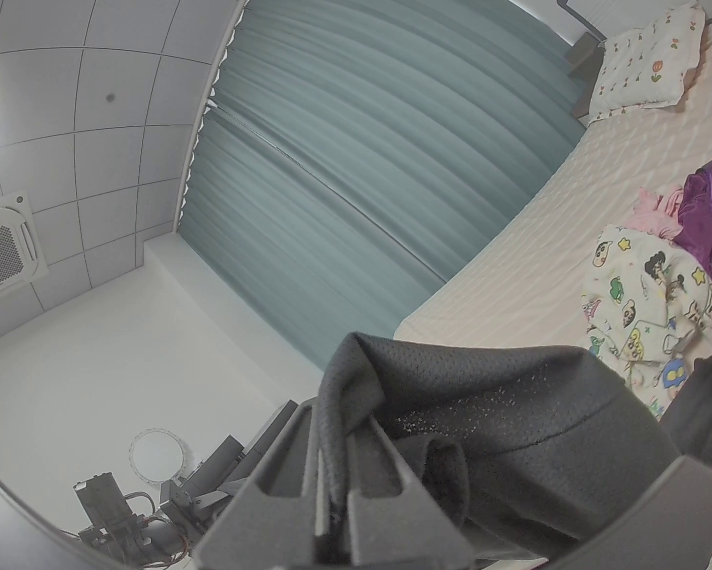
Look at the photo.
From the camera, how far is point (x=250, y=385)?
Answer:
Its depth is about 95.0 in.
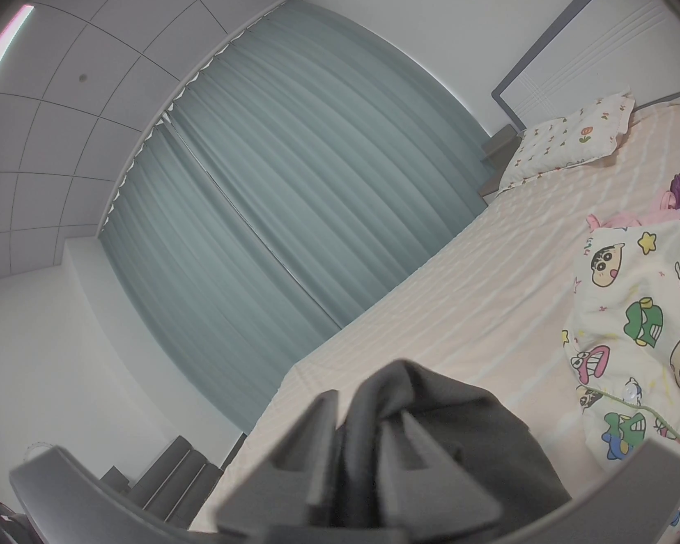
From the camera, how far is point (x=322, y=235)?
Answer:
Its depth is about 54.4 in.
